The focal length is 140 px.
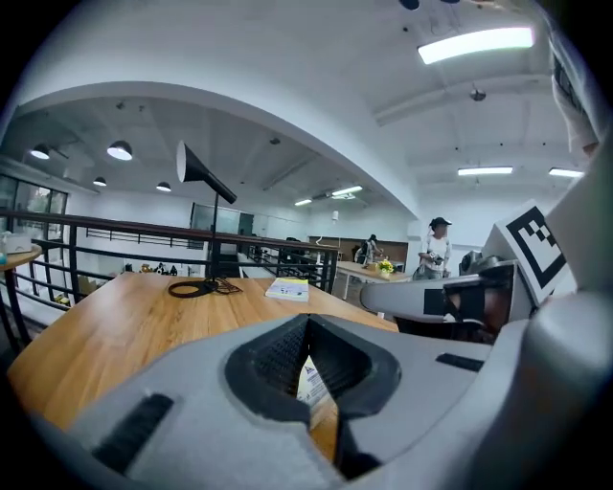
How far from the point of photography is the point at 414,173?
3.242 meters

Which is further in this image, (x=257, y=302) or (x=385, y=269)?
(x=385, y=269)

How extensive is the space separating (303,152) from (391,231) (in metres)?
3.833

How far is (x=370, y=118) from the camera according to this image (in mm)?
2012

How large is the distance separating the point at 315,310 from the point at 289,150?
4.368 meters

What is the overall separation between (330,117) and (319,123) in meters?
0.298

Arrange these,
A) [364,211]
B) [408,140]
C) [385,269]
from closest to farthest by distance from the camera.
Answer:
[385,269]
[408,140]
[364,211]

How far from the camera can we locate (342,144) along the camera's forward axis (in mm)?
1590

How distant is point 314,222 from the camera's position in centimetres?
729.6

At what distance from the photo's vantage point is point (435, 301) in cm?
7.9

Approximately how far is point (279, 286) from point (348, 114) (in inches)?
97.02

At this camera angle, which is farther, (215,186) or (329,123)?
(329,123)

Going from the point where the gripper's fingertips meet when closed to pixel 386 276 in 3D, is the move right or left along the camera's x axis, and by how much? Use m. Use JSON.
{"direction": "right", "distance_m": 0.831}

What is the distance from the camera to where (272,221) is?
6.604 m

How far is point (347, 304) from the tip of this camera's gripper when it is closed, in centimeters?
57.4

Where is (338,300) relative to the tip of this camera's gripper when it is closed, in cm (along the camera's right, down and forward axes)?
(14.0, 21.4, 54.0)

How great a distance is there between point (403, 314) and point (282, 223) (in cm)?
694.0

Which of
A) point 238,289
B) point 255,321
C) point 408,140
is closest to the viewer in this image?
point 255,321

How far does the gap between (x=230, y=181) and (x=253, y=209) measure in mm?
1574

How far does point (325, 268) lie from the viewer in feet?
6.101

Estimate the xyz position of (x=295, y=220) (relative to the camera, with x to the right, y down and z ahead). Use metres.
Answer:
(-0.573, -1.185, 7.035)

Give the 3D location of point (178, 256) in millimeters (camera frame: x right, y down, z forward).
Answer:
(-5022, 447, 4566)

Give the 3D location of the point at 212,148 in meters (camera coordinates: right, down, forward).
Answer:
(-2.930, -2.967, 3.515)

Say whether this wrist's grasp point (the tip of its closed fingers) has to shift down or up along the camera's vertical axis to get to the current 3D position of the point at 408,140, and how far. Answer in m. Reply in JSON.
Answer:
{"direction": "up", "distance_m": 2.333}

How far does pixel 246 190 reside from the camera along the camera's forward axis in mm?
5957

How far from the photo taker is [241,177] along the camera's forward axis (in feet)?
17.943

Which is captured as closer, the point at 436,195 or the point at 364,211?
the point at 436,195
